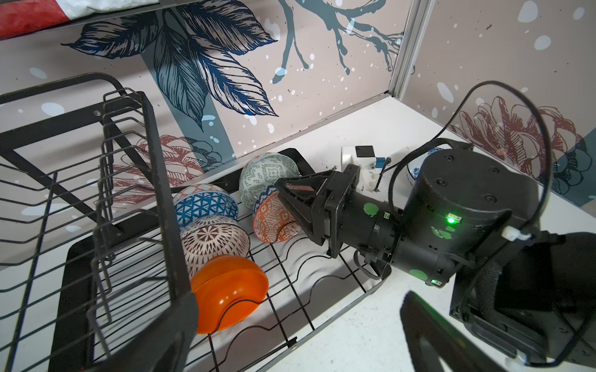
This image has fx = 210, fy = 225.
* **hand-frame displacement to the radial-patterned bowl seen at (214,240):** 13.6 centimeters left, 15.4 centimeters down, 21.6 centimeters forward
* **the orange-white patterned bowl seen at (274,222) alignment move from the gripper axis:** 3.5 centimeters left, 13.2 centimeters down
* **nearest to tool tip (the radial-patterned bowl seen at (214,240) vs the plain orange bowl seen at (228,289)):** The plain orange bowl
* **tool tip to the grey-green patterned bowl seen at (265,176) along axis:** 33.0 centimeters
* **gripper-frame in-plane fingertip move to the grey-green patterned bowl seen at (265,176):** 5.9 centimeters left, 9.6 centimeters down
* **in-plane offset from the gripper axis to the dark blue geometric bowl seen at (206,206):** 13.5 centimeters left, 8.9 centimeters down
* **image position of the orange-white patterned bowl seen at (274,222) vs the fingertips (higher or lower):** Higher
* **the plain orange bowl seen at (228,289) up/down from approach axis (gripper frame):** 16.6 centimeters down
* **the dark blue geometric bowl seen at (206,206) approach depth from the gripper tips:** 21.2 centimeters
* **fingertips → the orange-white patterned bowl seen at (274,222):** 26.9 centimeters
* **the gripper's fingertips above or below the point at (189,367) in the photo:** Above
